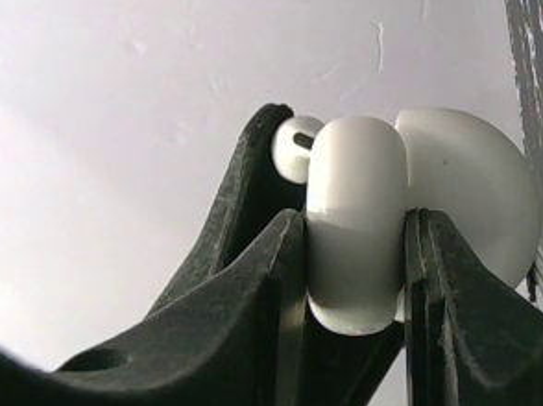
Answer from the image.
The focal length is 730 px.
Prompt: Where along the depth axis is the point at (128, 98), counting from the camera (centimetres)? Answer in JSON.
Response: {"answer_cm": 85.3}

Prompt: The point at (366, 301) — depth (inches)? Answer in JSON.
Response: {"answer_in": 5.6}

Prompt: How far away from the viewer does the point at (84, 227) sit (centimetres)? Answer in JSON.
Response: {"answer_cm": 91.4}

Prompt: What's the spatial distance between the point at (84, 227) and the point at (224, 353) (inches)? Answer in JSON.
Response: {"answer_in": 33.9}

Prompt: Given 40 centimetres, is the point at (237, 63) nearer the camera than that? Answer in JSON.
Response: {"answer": false}

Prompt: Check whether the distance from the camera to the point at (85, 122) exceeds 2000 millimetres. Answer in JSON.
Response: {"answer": false}

